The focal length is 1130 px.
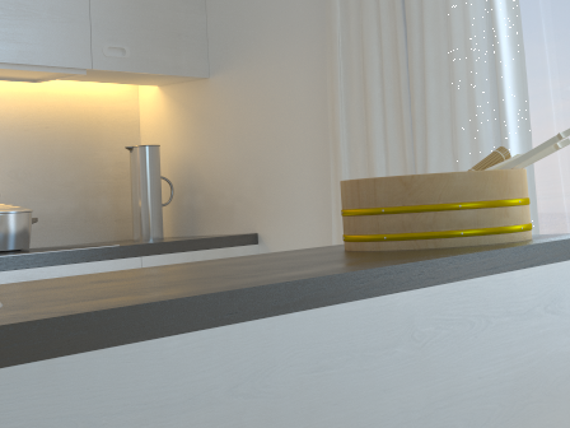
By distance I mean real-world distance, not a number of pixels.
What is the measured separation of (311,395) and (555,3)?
2391mm

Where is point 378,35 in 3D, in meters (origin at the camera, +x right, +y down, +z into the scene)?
(0.32, -0.60, 3.78)

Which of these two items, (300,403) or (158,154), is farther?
(158,154)

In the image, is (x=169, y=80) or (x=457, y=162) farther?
(x=169, y=80)

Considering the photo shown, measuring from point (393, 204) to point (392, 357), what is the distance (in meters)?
0.53

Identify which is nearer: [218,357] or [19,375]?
[19,375]

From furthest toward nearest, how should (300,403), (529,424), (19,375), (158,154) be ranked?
(158,154)
(529,424)
(300,403)
(19,375)

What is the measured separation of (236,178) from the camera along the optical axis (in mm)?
4279

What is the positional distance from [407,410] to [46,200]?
278 cm

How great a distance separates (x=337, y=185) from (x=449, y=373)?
7.10 feet

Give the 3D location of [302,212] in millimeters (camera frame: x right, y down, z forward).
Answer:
(63, -9, 4094)

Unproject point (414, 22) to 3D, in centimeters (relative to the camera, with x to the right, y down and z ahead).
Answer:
(42, -63, 365)

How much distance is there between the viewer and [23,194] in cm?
412

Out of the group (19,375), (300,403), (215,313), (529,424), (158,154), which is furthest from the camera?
(158,154)

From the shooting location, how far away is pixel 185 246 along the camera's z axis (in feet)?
12.9

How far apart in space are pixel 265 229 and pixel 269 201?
4.1 inches

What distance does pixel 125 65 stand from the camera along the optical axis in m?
4.00

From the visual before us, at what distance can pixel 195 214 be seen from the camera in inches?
174

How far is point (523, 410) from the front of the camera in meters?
1.94

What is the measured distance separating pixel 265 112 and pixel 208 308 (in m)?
2.88

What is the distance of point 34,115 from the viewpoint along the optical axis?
4.17m

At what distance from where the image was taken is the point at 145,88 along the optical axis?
456cm

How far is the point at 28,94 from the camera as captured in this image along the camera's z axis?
4149mm
